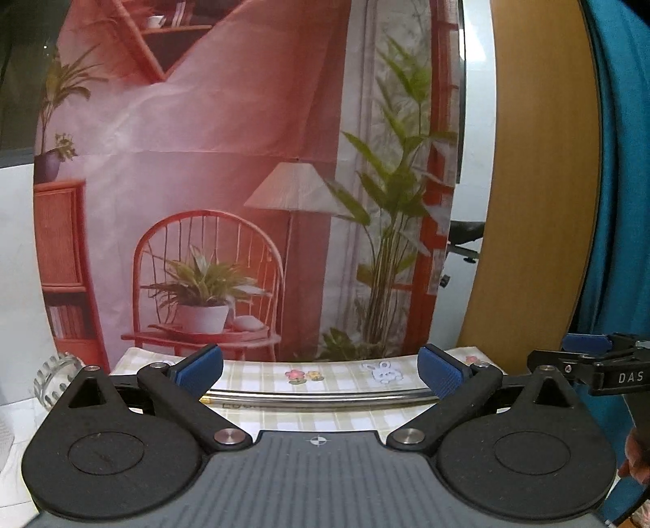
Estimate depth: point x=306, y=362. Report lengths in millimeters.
887 mm
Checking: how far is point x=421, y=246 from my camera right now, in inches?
33.8 in
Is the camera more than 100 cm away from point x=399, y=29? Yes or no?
no
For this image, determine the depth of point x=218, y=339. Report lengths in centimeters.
79.2 cm
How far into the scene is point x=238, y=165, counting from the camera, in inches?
26.5 in
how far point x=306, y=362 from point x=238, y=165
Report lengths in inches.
23.2 in
